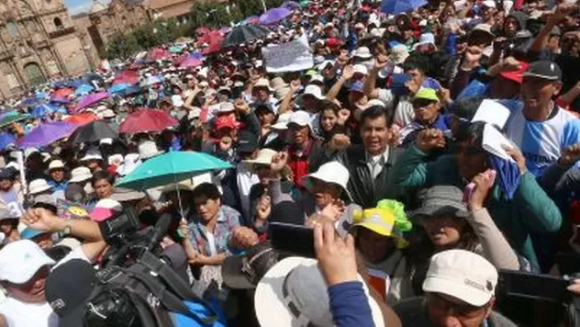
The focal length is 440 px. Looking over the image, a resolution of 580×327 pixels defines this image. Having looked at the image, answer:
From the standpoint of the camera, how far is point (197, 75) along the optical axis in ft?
57.1

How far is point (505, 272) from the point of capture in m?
1.83

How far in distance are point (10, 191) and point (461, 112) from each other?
21.3 feet

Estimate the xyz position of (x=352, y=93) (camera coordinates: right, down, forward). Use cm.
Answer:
(83, -94, 591)

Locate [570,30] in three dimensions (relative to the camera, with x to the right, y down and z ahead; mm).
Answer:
(3463, -1658, 5689)

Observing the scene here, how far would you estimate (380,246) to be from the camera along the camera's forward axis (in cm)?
279

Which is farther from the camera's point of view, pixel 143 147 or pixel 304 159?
pixel 143 147

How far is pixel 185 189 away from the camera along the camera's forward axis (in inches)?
168

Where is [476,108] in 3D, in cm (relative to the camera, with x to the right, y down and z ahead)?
(165, -49, 404)

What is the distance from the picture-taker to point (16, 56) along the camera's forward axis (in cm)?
5362

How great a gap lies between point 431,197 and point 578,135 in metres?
1.40

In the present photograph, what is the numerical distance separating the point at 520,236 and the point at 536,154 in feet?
2.91

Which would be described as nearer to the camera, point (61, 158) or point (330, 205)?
point (330, 205)

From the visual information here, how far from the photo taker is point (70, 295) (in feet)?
7.65

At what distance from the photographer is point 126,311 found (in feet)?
6.61

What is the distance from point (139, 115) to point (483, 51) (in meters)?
5.84

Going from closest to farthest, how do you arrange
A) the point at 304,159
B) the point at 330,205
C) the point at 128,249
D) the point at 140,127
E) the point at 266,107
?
the point at 128,249, the point at 330,205, the point at 304,159, the point at 266,107, the point at 140,127

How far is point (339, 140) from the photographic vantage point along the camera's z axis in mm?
4392

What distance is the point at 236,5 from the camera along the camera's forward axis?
200ft

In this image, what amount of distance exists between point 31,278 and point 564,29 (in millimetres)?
6657

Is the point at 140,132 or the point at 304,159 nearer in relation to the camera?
the point at 304,159

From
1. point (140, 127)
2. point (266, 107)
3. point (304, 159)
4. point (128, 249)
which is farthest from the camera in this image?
point (140, 127)

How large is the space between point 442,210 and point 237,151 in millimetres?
3746
